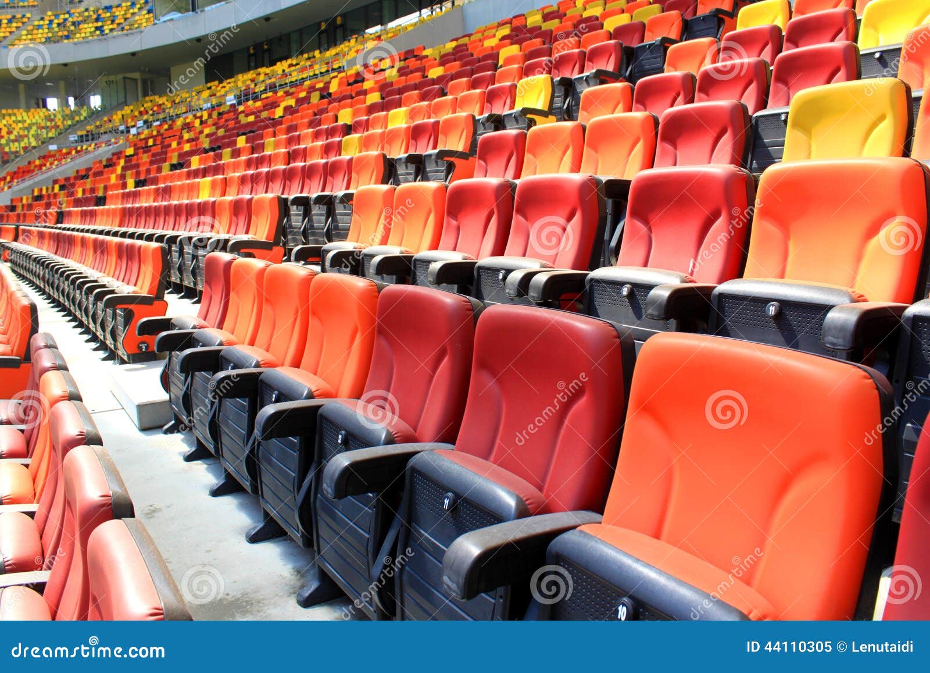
The seat back at (753, 468): how wide? Use a full sentence.
Answer: The span of the seat back at (753, 468) from edge to edge is 0.46 meters.
How far is the seat cushion at (686, 570) from where the picture was taken? Use a full sentence.
Answer: The distance from the camera to the seat cushion at (686, 570) is 1.41 meters.
I'd like to know the distance between the seat cushion at (686, 570) and the black armrest at (504, 551). Use a full sentence.
Answer: The 3D distance between the seat cushion at (686, 570) and the black armrest at (504, 551) comes to 0.30 meters.
